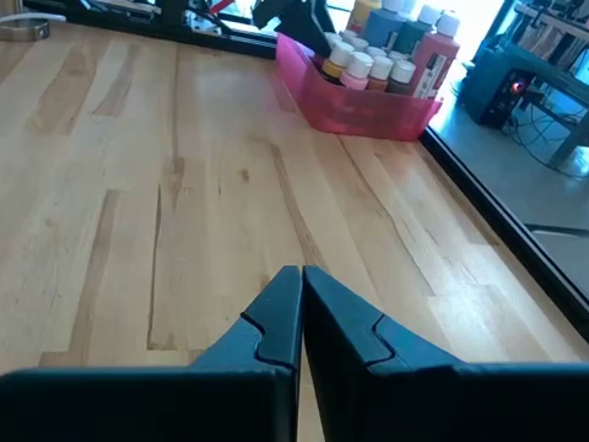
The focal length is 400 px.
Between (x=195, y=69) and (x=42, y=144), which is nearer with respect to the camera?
(x=42, y=144)

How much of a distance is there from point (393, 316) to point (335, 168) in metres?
0.204

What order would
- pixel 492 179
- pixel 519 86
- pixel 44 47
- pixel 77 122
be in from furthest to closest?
1. pixel 519 86
2. pixel 492 179
3. pixel 44 47
4. pixel 77 122

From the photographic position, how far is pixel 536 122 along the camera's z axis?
11.534ft

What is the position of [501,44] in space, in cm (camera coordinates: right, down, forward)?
(180.6, -154.2, 357.4)

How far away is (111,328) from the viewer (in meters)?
0.241

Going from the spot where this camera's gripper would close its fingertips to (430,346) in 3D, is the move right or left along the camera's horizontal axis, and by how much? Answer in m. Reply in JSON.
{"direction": "right", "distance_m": 0.018}

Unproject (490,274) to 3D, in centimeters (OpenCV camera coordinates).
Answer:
(18.6, 5.1, 39.2)

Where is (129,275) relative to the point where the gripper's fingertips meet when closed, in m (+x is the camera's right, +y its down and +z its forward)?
(-0.120, 0.020, 0.165)

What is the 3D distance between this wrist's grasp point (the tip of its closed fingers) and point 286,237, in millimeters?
242

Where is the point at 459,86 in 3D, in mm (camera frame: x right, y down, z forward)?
(1493, -1220, 3699)

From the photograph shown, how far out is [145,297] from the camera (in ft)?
0.869

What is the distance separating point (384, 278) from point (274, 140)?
0.221 metres

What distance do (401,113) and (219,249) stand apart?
344 millimetres

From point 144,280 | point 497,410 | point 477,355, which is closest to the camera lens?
point 497,410

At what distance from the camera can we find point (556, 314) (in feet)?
1.219

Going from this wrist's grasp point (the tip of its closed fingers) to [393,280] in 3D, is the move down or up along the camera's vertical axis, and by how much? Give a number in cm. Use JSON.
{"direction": "down", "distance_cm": 3.3}

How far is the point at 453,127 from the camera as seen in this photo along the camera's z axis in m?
3.189

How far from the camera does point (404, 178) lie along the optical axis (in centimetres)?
49.5

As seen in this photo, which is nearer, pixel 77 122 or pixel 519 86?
pixel 77 122

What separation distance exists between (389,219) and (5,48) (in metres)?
0.515

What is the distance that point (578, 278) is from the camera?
201.1cm

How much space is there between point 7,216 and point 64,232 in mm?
43

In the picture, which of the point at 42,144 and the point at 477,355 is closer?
the point at 477,355

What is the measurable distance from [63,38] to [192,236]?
43.5 cm

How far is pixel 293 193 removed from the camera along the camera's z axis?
40.6 centimetres

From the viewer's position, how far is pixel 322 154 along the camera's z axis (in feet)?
1.596
